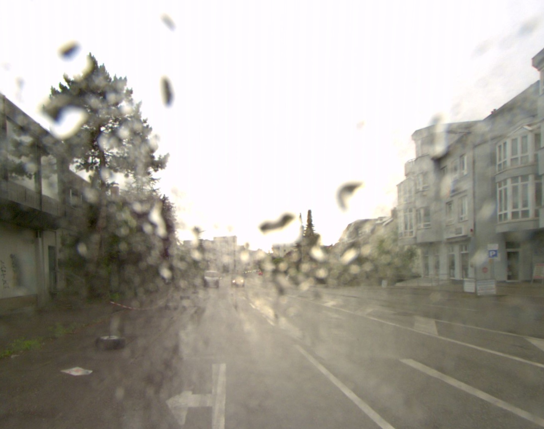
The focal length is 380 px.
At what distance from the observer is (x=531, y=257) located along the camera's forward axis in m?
25.3

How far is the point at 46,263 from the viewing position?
15.9m

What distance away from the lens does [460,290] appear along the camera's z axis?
78.6 feet

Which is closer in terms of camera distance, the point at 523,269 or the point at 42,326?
the point at 42,326

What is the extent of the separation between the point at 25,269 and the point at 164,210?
15.4 m

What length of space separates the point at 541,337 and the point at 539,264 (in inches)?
750

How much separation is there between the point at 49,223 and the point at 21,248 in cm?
152

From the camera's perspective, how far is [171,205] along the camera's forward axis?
3021cm

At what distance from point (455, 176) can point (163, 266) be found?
948 inches

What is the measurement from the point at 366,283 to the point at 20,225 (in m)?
34.0

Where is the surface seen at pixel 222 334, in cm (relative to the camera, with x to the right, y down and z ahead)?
(-140, 332, 987)

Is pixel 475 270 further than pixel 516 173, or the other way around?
pixel 475 270

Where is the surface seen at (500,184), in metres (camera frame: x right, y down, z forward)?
(13.23, -1.48, 25.17)

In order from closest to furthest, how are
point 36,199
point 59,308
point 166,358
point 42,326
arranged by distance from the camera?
point 166,358 → point 42,326 → point 36,199 → point 59,308

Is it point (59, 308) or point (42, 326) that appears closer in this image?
point (42, 326)

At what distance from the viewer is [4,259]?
13.0 m

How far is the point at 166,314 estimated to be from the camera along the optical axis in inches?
578

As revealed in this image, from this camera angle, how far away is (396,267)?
41.1m

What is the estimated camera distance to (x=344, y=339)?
9.15m

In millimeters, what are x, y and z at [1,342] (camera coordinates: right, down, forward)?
(-6292, 2907, 7548)

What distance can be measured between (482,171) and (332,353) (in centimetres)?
2235

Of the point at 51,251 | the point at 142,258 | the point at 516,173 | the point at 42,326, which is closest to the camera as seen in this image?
the point at 42,326

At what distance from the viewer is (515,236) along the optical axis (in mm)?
25478
